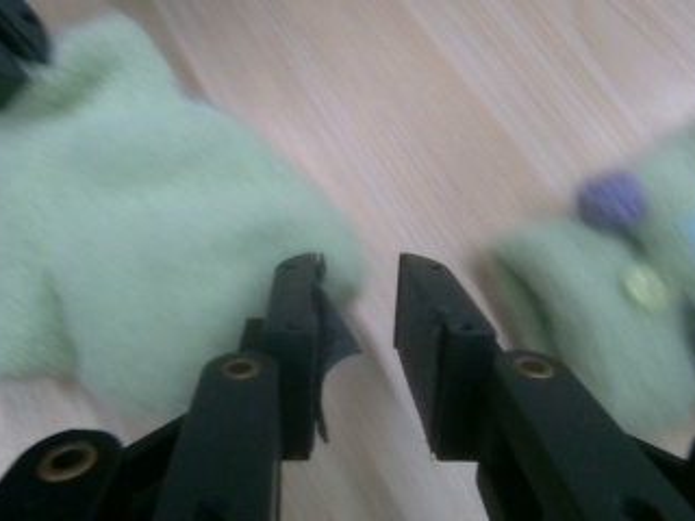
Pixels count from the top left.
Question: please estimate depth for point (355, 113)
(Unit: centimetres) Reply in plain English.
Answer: Looking through the camera, point (355, 113) is about 15.3 cm away.

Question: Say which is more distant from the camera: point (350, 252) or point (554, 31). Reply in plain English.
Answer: Out of point (350, 252) and point (554, 31), the one further from the camera is point (554, 31).

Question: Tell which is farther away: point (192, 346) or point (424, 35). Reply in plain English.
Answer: Between point (192, 346) and point (424, 35), the more distant from the lens is point (424, 35).

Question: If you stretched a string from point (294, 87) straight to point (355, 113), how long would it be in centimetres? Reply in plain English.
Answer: The actual distance between point (294, 87) and point (355, 113) is close to 2.2 cm.

